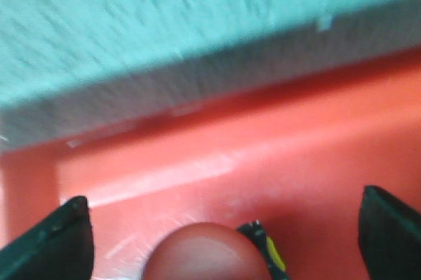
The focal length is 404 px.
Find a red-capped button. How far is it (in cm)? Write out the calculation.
Position in the image: (199, 269)
Endpoints: (143, 270), (269, 270)
Size in pixels = 269 - 143 = 126 px
Physical size ~ 3.3 cm
Depth = focal length * physical size / size in pixels = 404 * 3.3 / 126 = 10.6 cm
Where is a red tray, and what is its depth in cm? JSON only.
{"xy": [332, 154], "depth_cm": 17.7}
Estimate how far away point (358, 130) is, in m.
0.178
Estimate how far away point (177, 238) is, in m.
0.106
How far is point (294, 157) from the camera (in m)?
0.179
